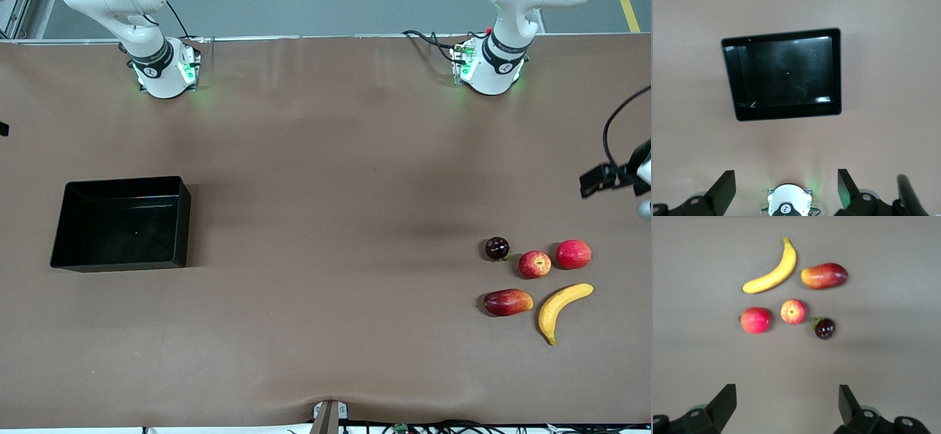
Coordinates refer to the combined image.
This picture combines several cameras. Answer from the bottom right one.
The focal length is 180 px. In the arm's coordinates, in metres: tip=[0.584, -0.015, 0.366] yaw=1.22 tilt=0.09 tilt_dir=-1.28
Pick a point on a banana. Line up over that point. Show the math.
Banana: pixel (779, 272)
Spot straight below the gripper: (803, 331)
Offset right in the image: about -0.060 m
Offset up in the image: about 0.166 m
Image right, in the arm's axes = (cos(yaw), sin(yaw)) = (cos(1.22), sin(1.22)) = (0.344, 0.939)
Image up, in the arm's axes = (-sin(yaw), cos(yaw)) = (-0.939, 0.344)
Move = offset right * image right + offset up * image up = -0.060 * (0.344, 0.939) + 0.166 * (-0.939, 0.344) = (-0.177, 0.001) m
Goal = tip + move = (0.584, -0.015) + (-0.177, 0.001) = (0.407, -0.014) m
Length of the move = sqrt((-0.177)^2 + 0.001^2) = 0.177 m
Lined up before moving (within 0.02 m)? 0.177 >= 0.02, so no
